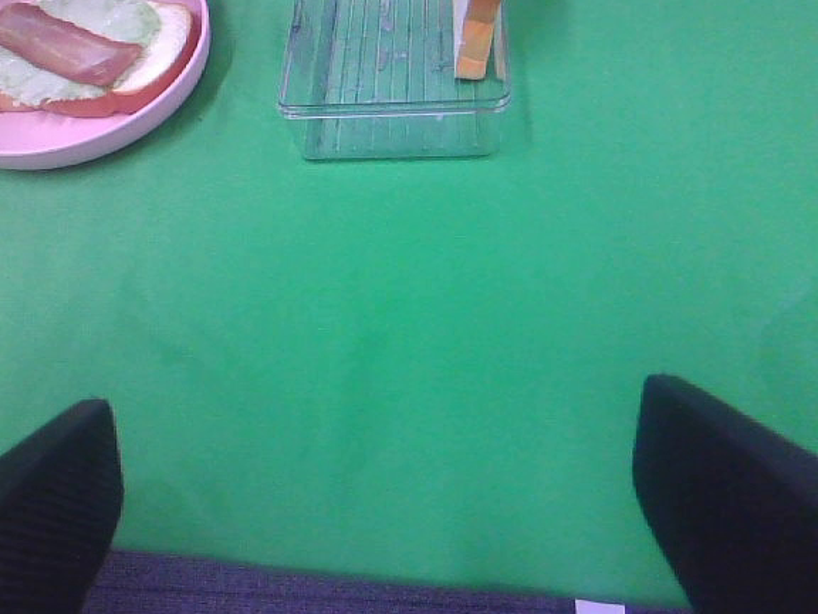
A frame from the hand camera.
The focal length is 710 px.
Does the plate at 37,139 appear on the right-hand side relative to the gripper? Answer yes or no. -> No
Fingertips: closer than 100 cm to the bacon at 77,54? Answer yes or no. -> Yes
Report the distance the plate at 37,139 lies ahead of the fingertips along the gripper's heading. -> About 35.7 cm
